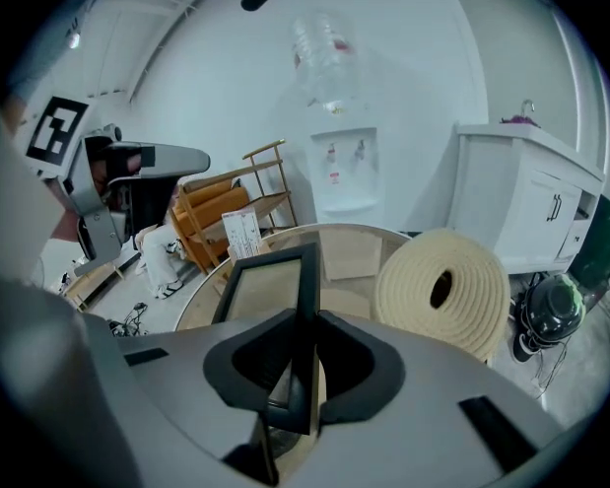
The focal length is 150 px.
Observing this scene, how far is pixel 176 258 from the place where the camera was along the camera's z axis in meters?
1.589

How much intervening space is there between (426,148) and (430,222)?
1.639ft

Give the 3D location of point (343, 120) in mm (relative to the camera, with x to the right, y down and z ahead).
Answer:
(134, -432, 418)

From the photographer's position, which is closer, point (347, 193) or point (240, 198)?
point (347, 193)

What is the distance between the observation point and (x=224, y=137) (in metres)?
1.052

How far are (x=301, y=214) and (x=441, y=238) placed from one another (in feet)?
3.643

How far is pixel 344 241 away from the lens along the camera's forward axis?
45.7 cm

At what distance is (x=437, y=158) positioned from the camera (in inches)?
24.20

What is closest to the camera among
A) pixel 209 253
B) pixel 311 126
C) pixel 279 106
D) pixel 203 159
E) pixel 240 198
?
pixel 203 159

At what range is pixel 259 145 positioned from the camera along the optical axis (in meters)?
1.000

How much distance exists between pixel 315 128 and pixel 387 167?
579 mm

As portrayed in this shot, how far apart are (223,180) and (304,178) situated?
2.045 ft

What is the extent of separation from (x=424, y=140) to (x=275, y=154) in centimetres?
100.3

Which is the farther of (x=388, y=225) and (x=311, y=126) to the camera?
(x=388, y=225)

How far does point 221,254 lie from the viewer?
3.876ft

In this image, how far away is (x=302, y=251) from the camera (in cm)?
13.9

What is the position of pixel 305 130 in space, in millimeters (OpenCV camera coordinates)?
(2, -413, 460)

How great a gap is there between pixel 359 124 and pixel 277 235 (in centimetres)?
49.4

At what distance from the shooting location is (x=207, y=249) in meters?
0.556

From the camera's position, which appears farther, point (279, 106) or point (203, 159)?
point (279, 106)

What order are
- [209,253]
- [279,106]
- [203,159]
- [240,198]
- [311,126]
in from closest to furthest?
[203,159], [311,126], [209,253], [279,106], [240,198]

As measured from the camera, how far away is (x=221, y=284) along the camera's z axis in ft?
1.219

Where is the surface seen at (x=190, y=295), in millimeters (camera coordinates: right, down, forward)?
(-910, 416, 995)
